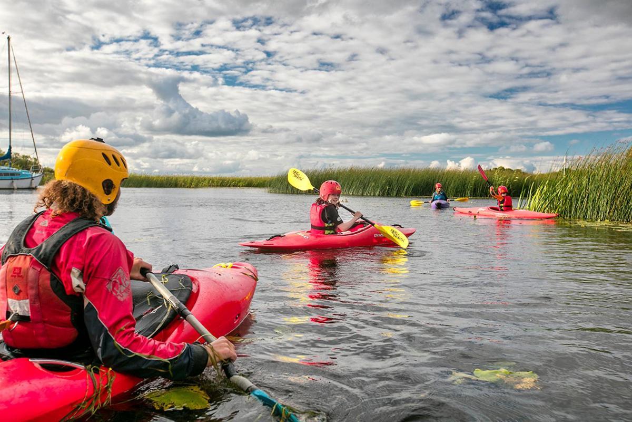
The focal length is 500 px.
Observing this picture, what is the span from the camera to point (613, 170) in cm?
1293

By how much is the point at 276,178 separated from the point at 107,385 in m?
29.2

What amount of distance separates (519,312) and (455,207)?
43.9ft

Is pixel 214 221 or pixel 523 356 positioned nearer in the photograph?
pixel 523 356

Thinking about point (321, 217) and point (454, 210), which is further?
point (454, 210)

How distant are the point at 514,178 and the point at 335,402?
2617 cm

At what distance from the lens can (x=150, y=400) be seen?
2932mm

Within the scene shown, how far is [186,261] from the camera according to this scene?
26.0ft

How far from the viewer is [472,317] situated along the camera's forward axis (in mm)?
4770

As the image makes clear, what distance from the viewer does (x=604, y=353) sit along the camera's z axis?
384cm

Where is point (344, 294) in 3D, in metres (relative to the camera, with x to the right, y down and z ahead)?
(0.32, 0.94, 5.70)

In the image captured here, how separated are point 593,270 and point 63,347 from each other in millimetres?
7018

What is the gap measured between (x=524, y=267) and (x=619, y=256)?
2.21 m

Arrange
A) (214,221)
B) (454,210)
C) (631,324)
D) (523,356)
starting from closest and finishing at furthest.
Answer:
(523,356) < (631,324) < (214,221) < (454,210)

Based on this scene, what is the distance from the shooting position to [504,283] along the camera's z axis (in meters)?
6.35

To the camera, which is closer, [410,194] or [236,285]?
[236,285]

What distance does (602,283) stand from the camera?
6.34 metres

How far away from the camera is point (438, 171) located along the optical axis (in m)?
26.5

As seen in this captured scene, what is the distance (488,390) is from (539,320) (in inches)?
71.8

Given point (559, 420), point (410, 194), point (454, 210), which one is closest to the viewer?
point (559, 420)

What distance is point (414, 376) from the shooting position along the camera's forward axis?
3.38m

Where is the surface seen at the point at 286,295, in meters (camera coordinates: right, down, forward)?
(-0.33, 0.95, 5.64)

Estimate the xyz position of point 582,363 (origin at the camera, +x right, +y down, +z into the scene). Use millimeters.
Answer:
(1921, 1100, 3633)
